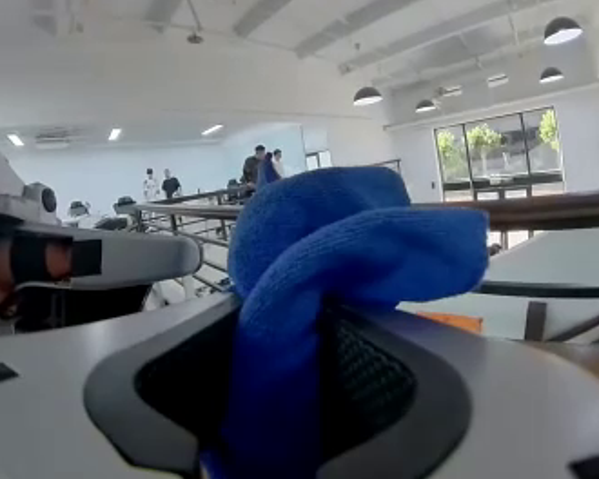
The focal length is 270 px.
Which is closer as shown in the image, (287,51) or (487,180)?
(287,51)

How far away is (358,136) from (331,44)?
2.64 metres

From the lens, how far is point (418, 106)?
19.160 feet

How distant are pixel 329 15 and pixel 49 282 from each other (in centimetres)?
517.2

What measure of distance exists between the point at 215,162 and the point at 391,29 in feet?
17.42

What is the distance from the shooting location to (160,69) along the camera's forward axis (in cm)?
327.2

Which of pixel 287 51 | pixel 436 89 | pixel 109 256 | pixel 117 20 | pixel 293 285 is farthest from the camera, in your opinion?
pixel 436 89

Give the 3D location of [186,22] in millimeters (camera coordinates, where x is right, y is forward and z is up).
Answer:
(-1782, 3134, 3247)

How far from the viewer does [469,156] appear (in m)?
6.45

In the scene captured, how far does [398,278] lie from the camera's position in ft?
0.33

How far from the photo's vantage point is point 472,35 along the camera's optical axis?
3.98 meters

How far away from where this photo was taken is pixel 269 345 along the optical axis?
9.8 cm

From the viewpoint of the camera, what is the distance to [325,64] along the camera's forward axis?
209.54 inches

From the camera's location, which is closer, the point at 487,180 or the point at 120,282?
the point at 120,282

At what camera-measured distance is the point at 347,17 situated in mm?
3716

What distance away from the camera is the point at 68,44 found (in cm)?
227.2

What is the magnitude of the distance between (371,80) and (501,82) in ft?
10.42

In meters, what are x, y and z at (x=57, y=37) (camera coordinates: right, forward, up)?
(-3.192, 2.135, 2.380)

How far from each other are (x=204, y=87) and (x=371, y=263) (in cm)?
471.2

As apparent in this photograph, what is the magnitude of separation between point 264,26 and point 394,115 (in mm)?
4471

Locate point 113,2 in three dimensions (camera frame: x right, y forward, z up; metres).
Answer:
(-2.371, 2.132, 2.789)

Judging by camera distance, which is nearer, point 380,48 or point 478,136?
point 380,48

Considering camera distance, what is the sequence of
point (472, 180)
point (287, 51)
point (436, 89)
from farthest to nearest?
point (472, 180), point (436, 89), point (287, 51)
